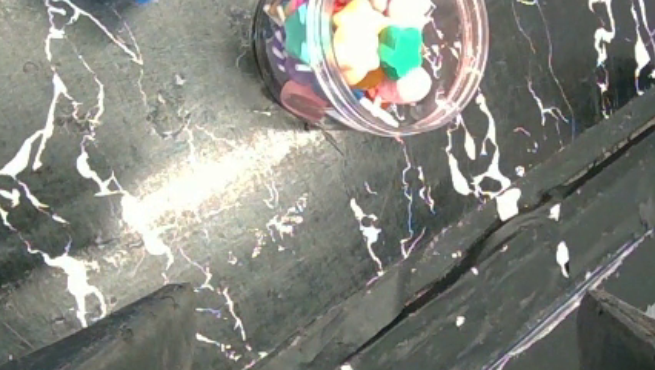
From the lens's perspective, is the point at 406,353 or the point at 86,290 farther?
the point at 406,353

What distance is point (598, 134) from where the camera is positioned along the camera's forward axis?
0.42 meters

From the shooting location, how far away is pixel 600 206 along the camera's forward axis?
0.43m

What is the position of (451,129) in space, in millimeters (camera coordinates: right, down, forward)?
(69, -30, 362)

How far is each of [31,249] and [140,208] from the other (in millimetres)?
44

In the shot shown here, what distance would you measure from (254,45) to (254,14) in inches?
0.52

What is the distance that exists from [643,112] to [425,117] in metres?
0.24

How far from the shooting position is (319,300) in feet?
1.08

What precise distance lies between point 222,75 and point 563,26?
0.721ft

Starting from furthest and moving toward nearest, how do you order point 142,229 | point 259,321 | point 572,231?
point 572,231 > point 259,321 > point 142,229

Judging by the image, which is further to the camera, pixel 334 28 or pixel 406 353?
pixel 406 353

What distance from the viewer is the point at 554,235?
16.27 inches

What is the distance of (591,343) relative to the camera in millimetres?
132

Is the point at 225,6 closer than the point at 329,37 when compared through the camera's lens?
No

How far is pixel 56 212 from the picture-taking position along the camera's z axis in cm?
26.9

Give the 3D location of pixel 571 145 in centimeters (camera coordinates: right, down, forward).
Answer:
(15.5, -2.5, 41.1)

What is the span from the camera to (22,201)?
26.3 centimetres

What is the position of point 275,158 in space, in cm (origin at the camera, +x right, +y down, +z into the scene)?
(-2.3, -1.2, 31.2)

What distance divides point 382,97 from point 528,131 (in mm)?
147

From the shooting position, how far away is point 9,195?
0.26 m

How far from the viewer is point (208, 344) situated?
303mm

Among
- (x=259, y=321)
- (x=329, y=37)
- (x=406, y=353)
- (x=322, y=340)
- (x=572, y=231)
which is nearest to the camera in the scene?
(x=329, y=37)

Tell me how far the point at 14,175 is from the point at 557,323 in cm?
32.1
